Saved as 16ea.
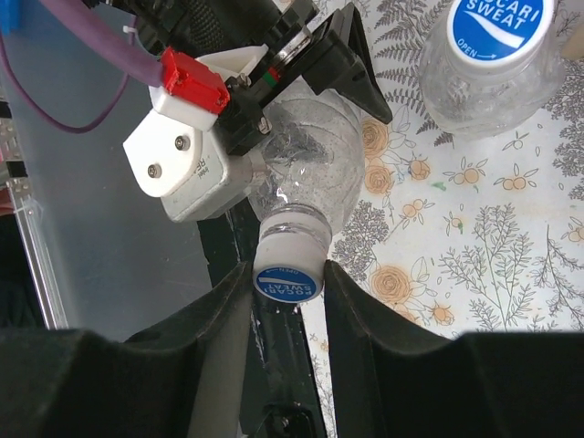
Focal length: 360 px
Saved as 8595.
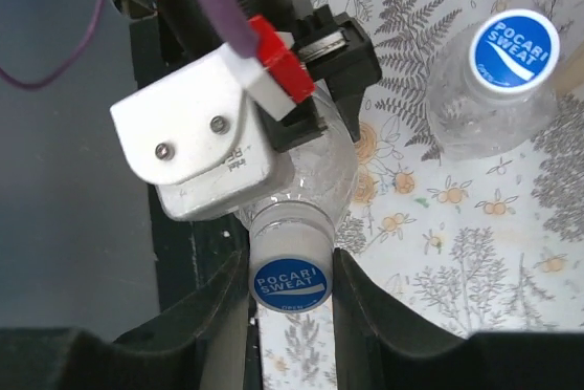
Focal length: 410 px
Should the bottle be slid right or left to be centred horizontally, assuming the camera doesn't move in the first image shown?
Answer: left
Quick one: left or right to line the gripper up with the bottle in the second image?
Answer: right
